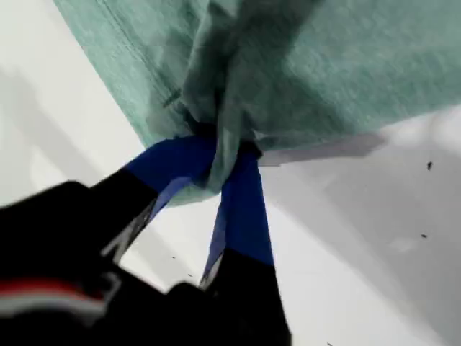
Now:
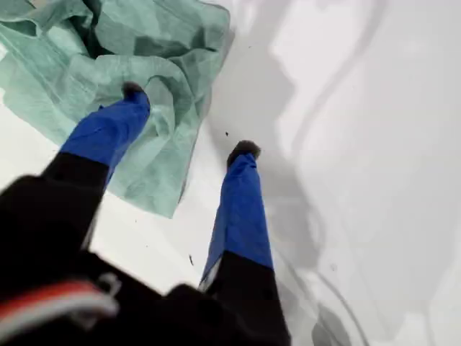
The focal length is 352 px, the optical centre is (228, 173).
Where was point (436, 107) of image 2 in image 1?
out of view
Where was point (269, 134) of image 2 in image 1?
out of view
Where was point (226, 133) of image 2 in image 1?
out of view
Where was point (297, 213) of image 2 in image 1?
out of view
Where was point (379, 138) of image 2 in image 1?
out of view
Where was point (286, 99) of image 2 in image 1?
out of view
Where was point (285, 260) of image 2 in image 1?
out of view
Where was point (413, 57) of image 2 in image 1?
out of view
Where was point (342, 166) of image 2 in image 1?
out of view
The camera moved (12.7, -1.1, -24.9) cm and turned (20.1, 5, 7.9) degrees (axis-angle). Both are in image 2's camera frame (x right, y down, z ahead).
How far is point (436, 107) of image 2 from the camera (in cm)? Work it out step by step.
In image 1: out of view, so can't triangulate
Estimated depth ≈ 22.3 cm
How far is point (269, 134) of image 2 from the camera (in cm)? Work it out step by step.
In image 1: out of view, so can't triangulate
Estimated depth ≈ 27.0 cm
